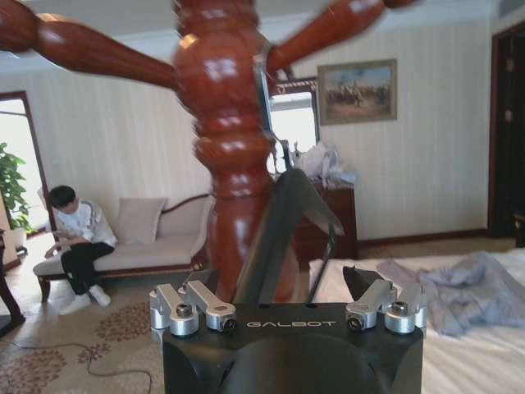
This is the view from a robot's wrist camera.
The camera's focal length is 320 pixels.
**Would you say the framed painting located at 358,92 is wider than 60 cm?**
yes

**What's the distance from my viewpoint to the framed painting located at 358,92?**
about 336 cm

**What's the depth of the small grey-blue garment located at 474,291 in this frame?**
about 114 cm

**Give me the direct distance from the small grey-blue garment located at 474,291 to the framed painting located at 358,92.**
about 267 cm

